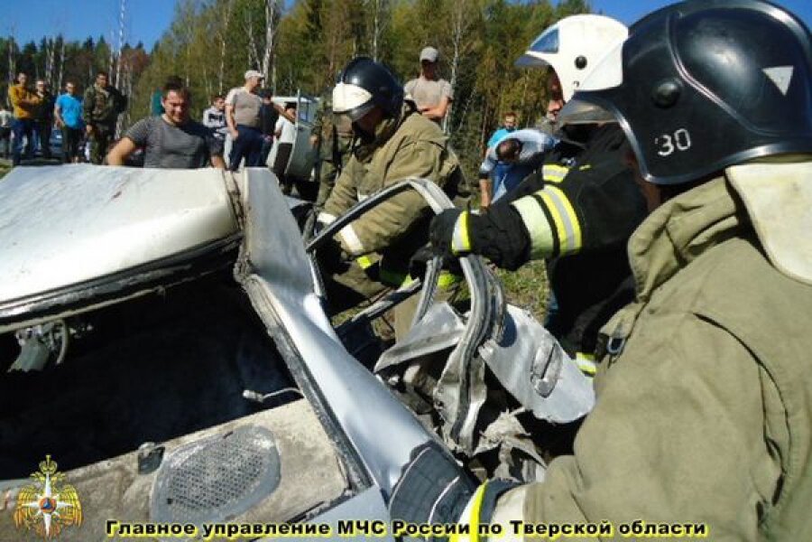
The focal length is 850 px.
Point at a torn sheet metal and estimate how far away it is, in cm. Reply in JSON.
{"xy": [319, 341], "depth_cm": 184.4}
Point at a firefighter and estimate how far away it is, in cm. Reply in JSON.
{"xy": [564, 199], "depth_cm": 216.3}
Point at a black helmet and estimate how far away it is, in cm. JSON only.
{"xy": [366, 89], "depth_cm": 304.9}
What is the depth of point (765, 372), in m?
1.401
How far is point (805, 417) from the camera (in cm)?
139.1
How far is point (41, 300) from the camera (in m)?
1.713
